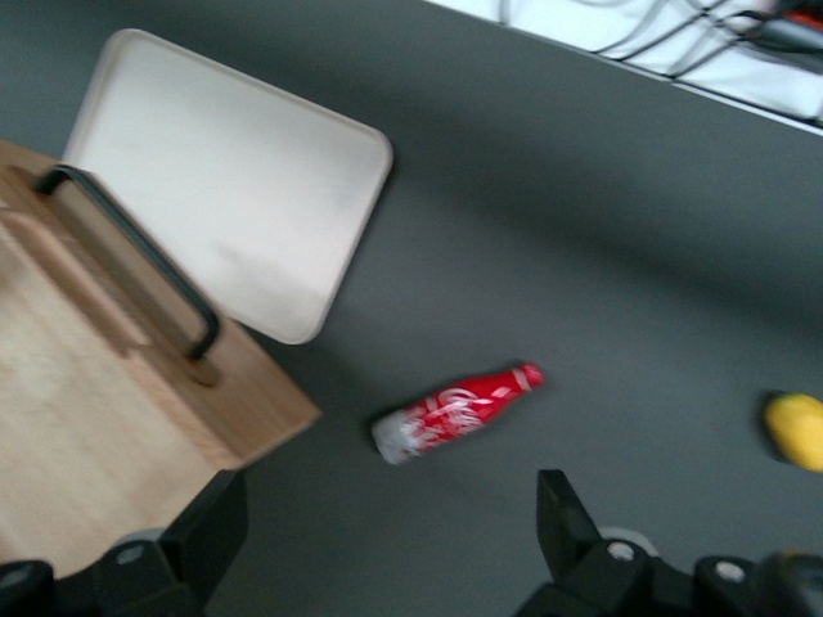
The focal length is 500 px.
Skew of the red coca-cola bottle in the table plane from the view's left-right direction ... 26°
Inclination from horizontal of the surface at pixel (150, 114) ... 1°
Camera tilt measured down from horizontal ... 82°
